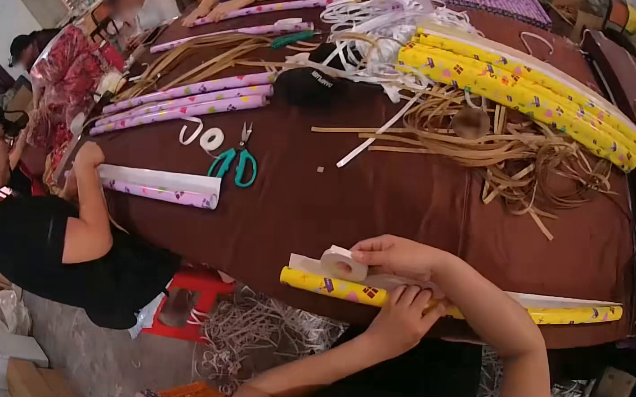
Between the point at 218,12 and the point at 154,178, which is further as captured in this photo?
the point at 218,12

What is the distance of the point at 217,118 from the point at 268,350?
3.250 feet

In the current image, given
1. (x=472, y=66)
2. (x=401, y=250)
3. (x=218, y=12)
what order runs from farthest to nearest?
(x=218, y=12)
(x=472, y=66)
(x=401, y=250)

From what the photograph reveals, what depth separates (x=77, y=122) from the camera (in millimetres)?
758

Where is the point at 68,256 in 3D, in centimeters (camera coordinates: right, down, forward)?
(-52.2, 13.0, 39.4)

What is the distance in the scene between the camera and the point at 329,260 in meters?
0.41

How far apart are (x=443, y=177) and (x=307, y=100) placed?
32.7cm

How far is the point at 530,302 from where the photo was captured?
1.062 feet

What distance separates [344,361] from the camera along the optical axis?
337 millimetres

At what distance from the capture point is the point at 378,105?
55.1 cm

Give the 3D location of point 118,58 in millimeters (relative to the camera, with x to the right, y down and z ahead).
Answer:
(-860, -609, 852)

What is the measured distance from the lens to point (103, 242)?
47.8 cm

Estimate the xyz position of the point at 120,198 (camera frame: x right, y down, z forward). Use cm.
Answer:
(-50.7, 0.5, 58.0)

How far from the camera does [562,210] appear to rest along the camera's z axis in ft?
1.27

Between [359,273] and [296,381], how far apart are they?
0.19 metres

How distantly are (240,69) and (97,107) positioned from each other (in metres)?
0.64

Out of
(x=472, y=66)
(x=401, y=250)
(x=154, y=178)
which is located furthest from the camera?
(x=154, y=178)

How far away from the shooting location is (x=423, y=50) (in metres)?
0.53

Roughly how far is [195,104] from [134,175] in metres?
0.24

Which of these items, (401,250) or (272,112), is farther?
(272,112)

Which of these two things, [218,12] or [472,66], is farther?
[218,12]

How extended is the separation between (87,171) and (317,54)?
25.19 inches

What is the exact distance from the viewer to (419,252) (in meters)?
0.35
